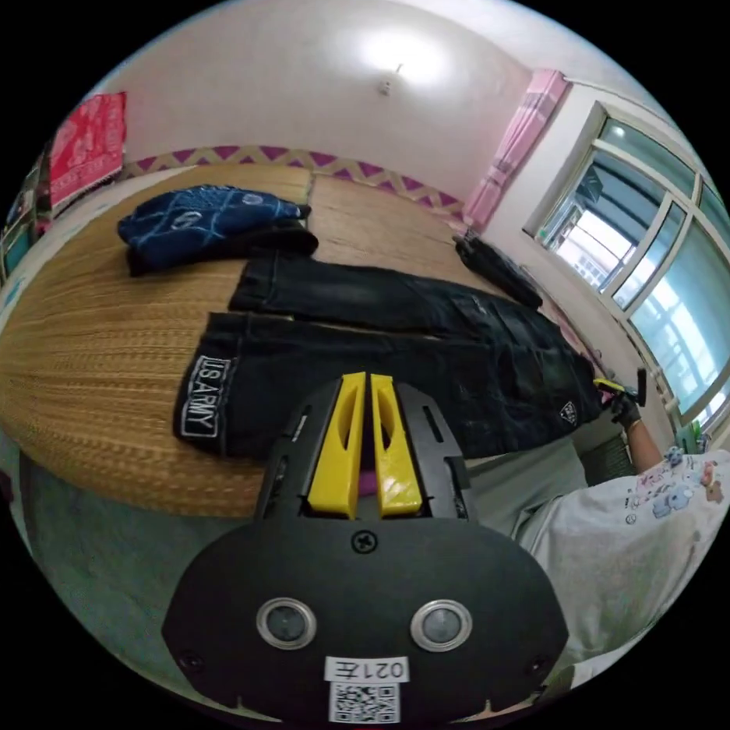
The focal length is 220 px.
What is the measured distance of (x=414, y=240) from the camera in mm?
622

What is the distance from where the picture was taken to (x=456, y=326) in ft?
1.14

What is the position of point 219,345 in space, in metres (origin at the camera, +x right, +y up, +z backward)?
(-0.128, 0.018, -0.170)

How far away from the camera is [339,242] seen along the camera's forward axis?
423mm

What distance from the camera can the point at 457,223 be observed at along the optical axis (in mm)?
1419

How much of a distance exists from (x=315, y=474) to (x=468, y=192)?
223.8 centimetres

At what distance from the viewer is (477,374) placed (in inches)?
10.86

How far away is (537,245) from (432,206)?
941mm

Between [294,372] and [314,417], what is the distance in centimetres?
11.0

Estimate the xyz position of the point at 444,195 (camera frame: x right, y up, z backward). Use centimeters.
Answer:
(65.9, 144.4, -147.7)

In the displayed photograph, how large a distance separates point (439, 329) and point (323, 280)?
0.19 m

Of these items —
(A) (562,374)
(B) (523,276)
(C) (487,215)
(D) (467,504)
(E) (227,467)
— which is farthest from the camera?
(C) (487,215)

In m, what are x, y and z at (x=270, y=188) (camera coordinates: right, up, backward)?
(-0.334, 0.617, -0.588)

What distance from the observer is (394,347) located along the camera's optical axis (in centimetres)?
26.4

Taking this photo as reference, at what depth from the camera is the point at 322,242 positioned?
0.40 metres

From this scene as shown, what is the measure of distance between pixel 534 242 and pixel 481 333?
1.41 m

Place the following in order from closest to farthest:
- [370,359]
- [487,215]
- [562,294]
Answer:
[370,359] → [562,294] → [487,215]

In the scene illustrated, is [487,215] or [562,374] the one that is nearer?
[562,374]

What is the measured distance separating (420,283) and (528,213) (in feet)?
5.05

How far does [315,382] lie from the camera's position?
19.5 cm

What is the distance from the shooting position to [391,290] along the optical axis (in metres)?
0.35

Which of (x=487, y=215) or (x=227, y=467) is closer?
(x=227, y=467)

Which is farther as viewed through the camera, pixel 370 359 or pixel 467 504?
pixel 370 359
